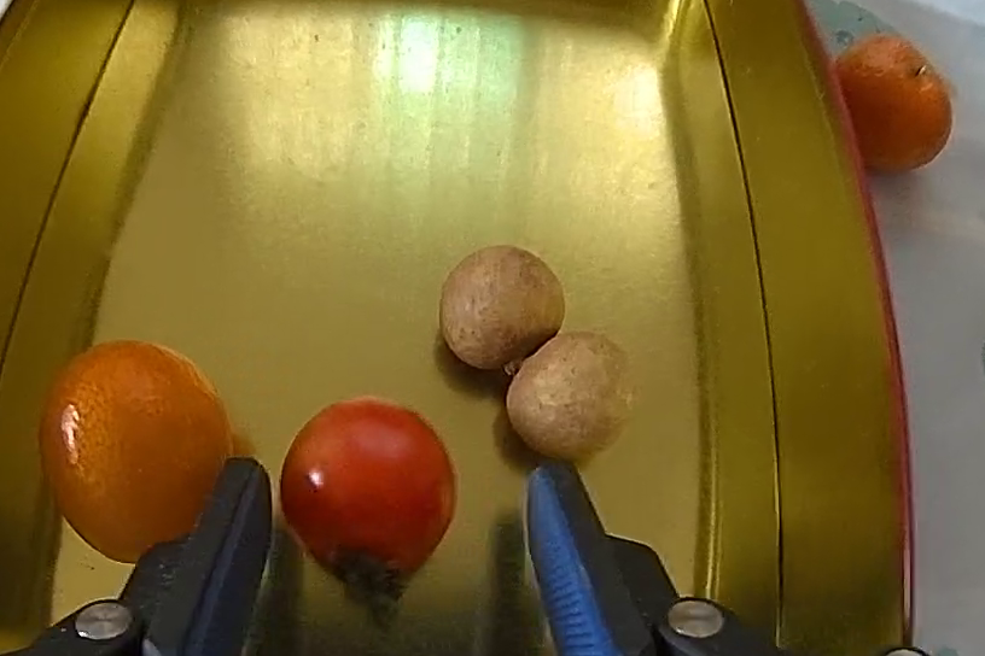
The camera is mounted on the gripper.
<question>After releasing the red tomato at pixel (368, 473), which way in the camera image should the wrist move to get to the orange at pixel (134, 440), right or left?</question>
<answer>Left</answer>
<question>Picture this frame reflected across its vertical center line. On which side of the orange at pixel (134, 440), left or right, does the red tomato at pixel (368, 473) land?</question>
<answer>Left</answer>
